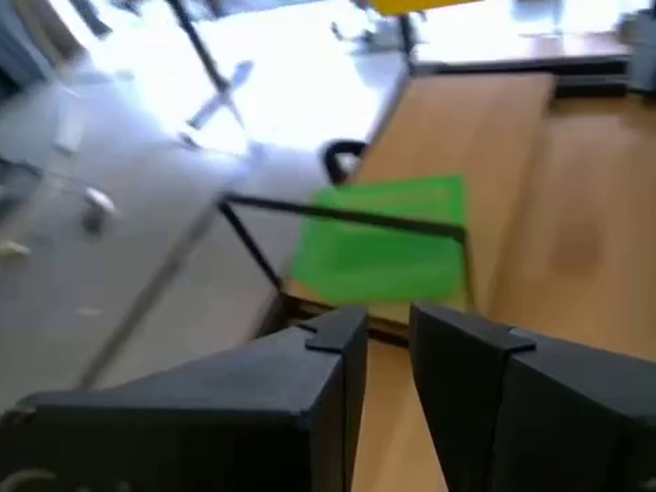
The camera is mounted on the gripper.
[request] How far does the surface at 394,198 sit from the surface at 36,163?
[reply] 379.8 cm
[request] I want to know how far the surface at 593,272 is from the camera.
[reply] 41.9 cm
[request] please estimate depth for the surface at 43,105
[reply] 426.5 cm
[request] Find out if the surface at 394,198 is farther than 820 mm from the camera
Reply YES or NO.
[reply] NO
